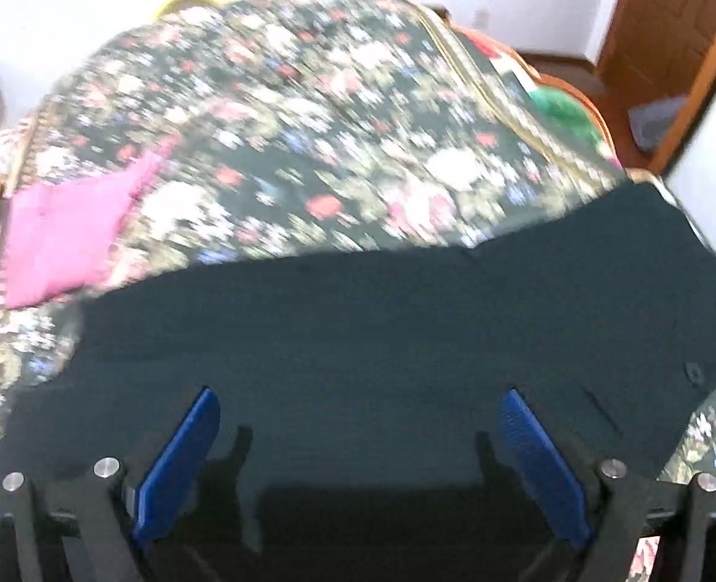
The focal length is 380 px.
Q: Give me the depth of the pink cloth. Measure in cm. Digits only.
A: 33
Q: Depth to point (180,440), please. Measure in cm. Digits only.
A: 8
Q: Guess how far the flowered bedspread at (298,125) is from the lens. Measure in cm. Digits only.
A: 33
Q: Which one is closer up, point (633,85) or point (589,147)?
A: point (589,147)
